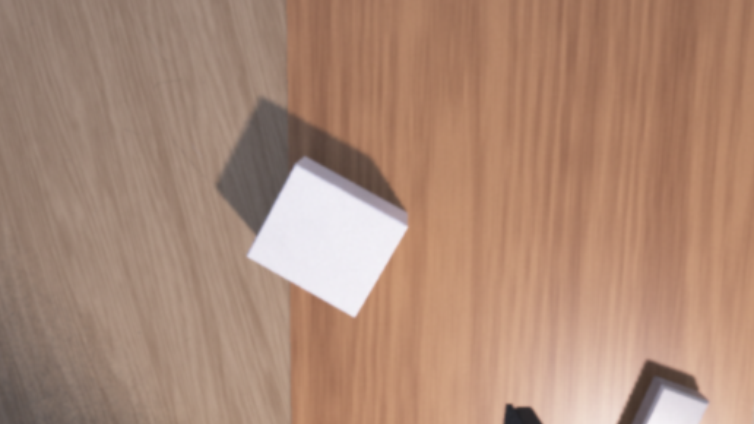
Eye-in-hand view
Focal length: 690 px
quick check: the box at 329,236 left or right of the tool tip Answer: It's right for the box at 329,236.
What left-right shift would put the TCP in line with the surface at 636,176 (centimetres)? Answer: Roughly 18.1 centimetres right.
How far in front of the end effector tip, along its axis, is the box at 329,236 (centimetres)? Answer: Approximately 19.6 centimetres.
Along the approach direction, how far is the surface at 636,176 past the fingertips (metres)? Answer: Approximately 0.210 metres.
